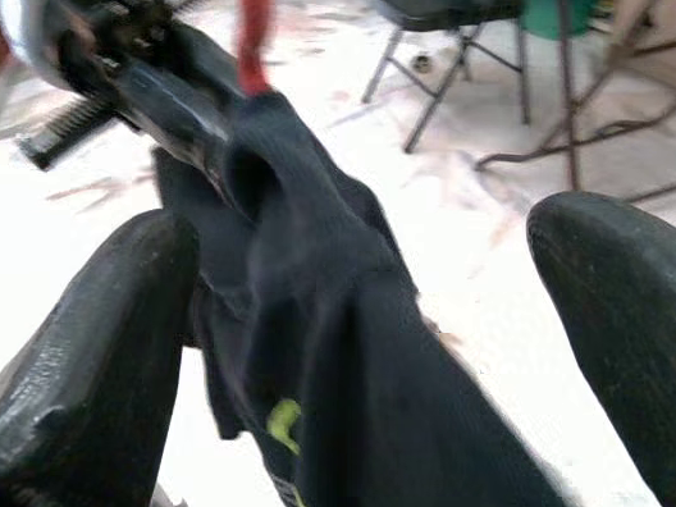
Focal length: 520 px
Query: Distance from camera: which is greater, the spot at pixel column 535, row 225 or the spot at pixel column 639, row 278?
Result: the spot at pixel column 535, row 225
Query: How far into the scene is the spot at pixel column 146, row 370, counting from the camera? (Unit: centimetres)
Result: 6.8 centimetres
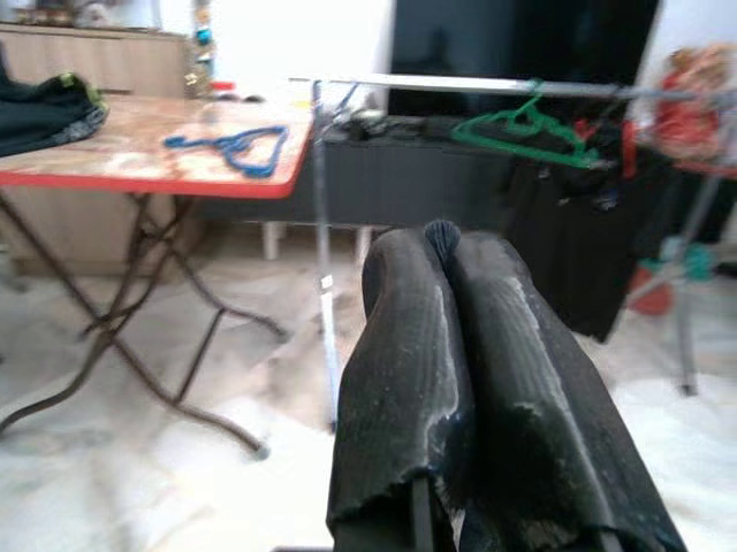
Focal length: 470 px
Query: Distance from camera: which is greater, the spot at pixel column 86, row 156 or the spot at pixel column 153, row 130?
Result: the spot at pixel column 153, row 130
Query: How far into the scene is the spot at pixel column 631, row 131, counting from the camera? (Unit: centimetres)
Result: 108.9 centimetres
